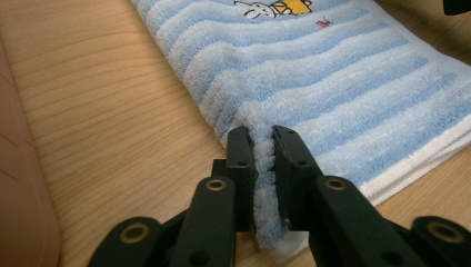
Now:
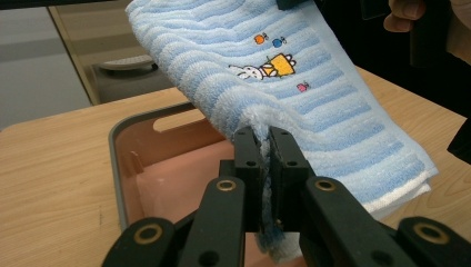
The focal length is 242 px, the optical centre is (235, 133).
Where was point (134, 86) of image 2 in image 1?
out of view
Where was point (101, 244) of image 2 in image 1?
out of view
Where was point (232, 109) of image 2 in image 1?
moved
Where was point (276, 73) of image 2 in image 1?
moved
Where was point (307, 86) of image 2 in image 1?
moved
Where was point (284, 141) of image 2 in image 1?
on the gripper
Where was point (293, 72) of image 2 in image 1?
moved
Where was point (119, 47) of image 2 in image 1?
out of view
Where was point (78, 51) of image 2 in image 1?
out of view
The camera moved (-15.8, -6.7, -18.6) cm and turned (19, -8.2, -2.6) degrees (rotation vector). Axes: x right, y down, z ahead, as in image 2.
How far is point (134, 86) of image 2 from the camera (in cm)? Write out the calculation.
Match in image 1: out of view, so can't triangulate
Depth: about 169.9 cm
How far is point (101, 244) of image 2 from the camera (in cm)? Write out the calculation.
Match in image 1: out of view, so can't triangulate
Depth: about 27.6 cm
